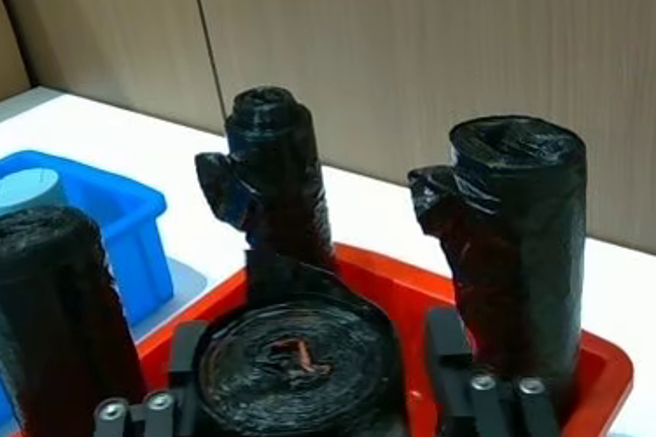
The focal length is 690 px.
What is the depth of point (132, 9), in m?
0.709
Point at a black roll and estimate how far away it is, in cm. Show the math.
Pixel: (34, 277)
Endpoints: (5, 391), (131, 339)
Apparent span = √((131 − 5)² + (391 − 339)²) = 136 px
Physical span ≈ 4.3 cm
Distance = focal length × physical span ÷ apparent span = 690 × 4.3 ÷ 136 = 21.8 cm
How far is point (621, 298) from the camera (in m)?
0.394
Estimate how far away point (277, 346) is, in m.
0.146
